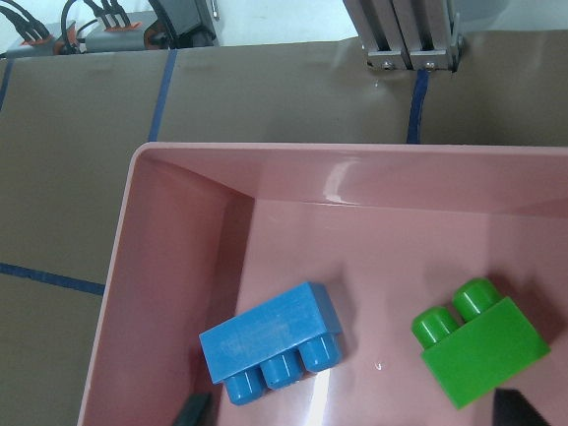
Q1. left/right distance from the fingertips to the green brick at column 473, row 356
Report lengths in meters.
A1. right: 0.08 m

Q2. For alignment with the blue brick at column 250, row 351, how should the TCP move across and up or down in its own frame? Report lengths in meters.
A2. left: 0.06 m, then down: 0.04 m

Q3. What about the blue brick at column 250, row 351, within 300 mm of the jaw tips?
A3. yes

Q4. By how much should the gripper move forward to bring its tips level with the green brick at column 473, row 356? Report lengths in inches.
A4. roughly 4 in

